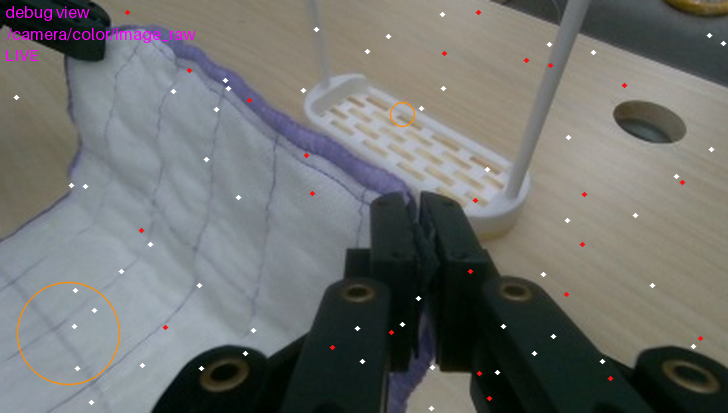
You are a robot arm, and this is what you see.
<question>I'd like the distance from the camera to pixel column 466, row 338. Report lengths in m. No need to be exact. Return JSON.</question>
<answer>{"answer_m": 0.08}</answer>
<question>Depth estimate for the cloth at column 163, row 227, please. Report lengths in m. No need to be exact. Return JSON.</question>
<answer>{"answer_m": 0.23}</answer>
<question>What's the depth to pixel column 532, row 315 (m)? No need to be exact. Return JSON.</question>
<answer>{"answer_m": 0.06}</answer>
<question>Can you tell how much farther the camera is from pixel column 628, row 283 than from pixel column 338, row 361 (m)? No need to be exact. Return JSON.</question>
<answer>{"answer_m": 0.16}</answer>
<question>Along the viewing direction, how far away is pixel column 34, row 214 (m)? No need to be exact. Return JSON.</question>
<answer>{"answer_m": 0.27}</answer>
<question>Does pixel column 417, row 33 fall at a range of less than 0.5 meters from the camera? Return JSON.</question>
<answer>{"answer": true}</answer>
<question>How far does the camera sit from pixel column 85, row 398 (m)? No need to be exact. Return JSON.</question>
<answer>{"answer_m": 0.20}</answer>
